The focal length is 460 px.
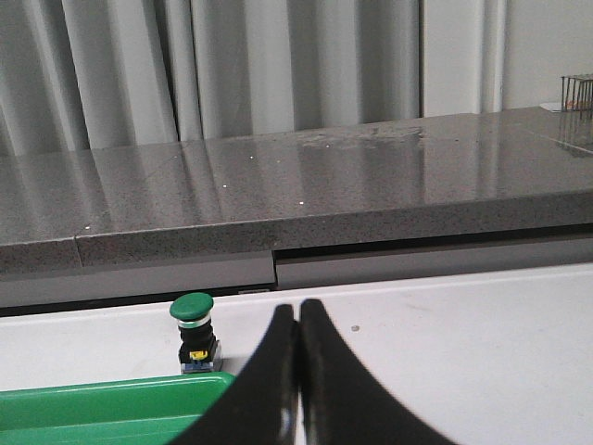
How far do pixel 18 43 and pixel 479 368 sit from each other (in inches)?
46.00

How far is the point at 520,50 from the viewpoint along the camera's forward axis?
105.6 centimetres

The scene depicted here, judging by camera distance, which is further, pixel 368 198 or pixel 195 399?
pixel 368 198

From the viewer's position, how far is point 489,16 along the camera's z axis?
102.7 centimetres

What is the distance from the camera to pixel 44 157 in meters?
1.077

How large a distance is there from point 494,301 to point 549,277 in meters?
0.094

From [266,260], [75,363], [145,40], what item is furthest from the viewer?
[145,40]

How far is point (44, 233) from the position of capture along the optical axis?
55.8 centimetres

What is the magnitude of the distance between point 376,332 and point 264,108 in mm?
777

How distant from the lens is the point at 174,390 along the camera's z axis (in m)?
0.386

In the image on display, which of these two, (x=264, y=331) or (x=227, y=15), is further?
(x=227, y=15)

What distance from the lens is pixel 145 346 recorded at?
487 millimetres

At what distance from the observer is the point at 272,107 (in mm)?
1118

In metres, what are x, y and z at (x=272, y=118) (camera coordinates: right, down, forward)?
(-0.051, -0.231, 1.127)

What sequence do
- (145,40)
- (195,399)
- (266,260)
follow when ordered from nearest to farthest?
1. (195,399)
2. (266,260)
3. (145,40)

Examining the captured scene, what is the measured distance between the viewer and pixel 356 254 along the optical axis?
1.847 feet

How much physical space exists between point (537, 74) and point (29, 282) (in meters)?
1.107

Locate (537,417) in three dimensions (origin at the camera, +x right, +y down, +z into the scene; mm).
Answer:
(186, 156, 349)

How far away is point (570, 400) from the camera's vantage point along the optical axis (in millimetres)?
362

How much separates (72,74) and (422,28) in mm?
826

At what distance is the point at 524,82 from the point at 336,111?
1.452 feet

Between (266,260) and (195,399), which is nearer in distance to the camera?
(195,399)

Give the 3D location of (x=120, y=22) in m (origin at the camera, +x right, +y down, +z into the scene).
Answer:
(-0.389, -0.426, 1.038)
